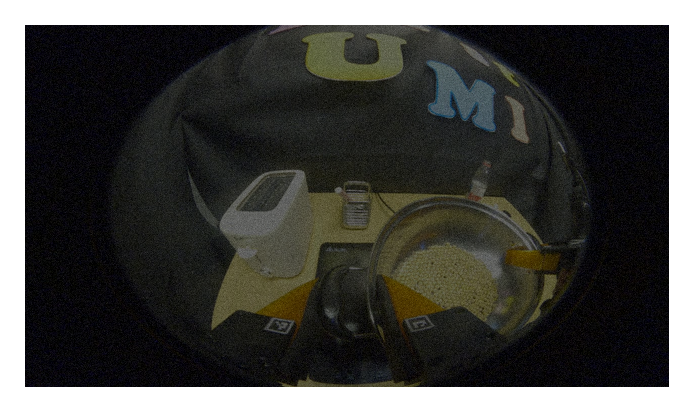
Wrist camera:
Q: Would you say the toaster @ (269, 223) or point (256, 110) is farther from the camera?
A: point (256, 110)
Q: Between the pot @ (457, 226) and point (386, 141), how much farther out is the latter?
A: about 26.6 cm
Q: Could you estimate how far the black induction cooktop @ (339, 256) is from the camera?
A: about 32.0 cm
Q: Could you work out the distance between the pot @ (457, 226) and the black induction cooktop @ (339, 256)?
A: about 23.6 cm
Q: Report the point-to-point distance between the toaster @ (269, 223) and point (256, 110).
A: about 43.4 cm
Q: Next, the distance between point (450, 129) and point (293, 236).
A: about 64.2 cm
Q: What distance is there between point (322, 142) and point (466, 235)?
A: about 48.3 cm
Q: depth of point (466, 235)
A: about 21.2 cm
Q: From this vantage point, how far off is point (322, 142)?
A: about 47.5 cm
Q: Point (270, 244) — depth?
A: about 23.3 cm
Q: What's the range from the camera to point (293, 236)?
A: about 29.5 cm
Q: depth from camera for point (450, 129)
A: about 43.4 cm
